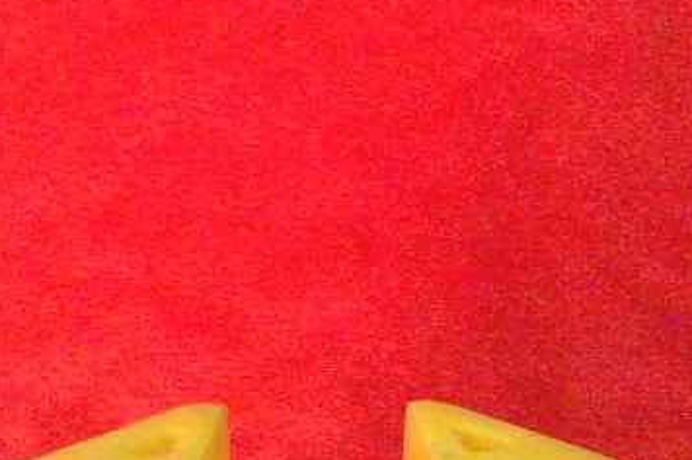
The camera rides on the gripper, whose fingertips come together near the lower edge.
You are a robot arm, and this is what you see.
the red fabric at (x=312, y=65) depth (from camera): 15.9cm
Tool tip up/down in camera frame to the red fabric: Up
